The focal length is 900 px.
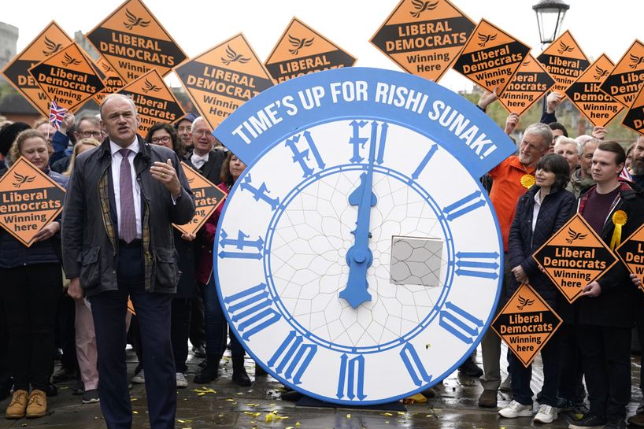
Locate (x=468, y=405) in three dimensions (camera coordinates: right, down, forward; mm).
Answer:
(1138, 1483, 6976)

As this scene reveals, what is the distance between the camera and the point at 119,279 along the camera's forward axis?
17.7 feet

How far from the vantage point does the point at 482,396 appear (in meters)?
6.99

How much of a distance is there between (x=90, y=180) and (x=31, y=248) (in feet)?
4.64

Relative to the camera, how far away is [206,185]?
23.9ft

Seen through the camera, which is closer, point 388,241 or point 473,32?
point 388,241

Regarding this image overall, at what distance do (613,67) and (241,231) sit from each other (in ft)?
13.3

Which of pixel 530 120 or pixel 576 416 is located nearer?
pixel 576 416

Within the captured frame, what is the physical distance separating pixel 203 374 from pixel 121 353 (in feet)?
6.90

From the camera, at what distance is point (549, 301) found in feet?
21.6

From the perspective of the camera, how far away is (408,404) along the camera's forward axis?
6905 millimetres

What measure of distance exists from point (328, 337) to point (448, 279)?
37.6 inches

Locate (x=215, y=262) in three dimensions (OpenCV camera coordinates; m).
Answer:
(-0.76, 0.34, 6.49)

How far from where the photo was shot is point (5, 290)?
660cm

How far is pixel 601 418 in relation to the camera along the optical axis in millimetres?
6378

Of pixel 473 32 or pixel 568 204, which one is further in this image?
pixel 473 32

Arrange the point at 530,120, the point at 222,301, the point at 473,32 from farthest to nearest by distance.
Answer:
the point at 530,120 > the point at 473,32 > the point at 222,301

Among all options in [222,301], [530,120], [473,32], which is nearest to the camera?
[222,301]

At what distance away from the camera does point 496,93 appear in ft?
26.6

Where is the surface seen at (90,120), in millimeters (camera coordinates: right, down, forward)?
(-1964, -803, 7736)

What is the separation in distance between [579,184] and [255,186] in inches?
116

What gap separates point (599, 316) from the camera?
6.29 metres

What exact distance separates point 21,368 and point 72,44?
324 centimetres
